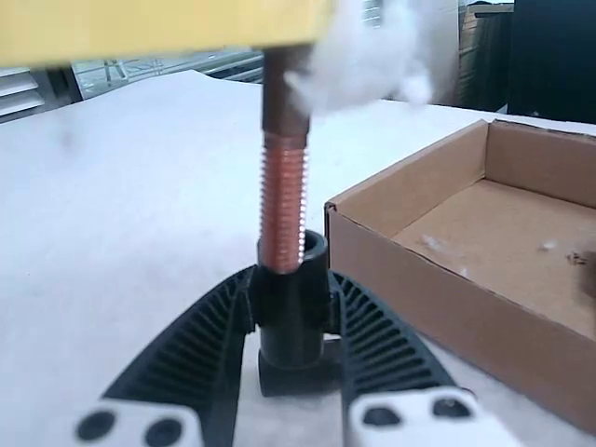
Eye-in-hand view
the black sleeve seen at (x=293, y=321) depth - 10.8 cm
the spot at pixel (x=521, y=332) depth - 13.8 cm
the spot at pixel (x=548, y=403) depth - 14.2 cm
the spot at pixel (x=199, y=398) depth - 7.9 cm
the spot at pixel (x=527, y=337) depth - 13.7 cm
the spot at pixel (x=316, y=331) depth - 11.3 cm
